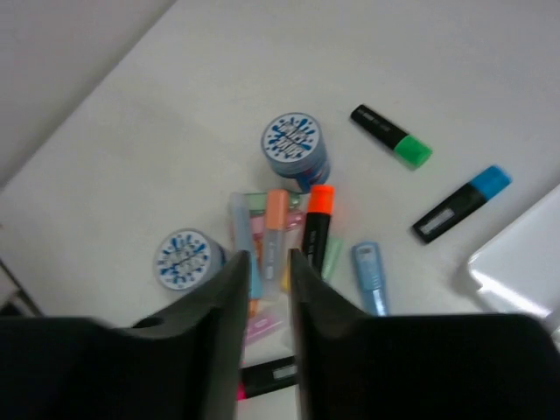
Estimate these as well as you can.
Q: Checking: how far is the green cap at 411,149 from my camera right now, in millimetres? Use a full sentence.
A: The estimated depth of the green cap at 411,149 from the camera is 371 millimetres.
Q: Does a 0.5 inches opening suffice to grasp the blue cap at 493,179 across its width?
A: no
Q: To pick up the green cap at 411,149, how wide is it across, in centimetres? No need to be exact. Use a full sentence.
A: In reality, the green cap at 411,149 is 3 centimetres wide.
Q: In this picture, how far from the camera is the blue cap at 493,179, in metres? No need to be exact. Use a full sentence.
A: Seen from the camera, the blue cap at 493,179 lies at a depth of 0.34 metres.
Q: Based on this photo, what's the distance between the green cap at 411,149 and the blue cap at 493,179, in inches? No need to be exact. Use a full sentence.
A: The estimated distance from the blue cap at 493,179 to the green cap at 411,149 is 3 inches.
